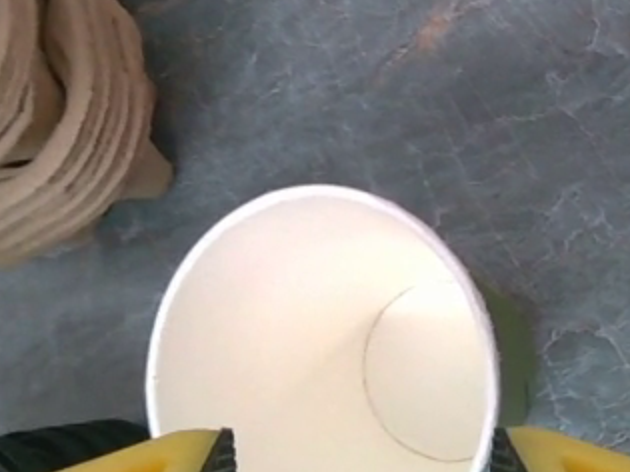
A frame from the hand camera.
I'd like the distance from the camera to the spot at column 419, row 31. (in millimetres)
300 millimetres
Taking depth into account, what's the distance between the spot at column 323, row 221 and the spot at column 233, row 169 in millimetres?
138 millimetres
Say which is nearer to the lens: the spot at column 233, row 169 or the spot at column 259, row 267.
the spot at column 259, row 267
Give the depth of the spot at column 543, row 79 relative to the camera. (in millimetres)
274 millimetres
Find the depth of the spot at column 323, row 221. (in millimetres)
201 millimetres
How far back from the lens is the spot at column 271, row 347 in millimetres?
233 millimetres
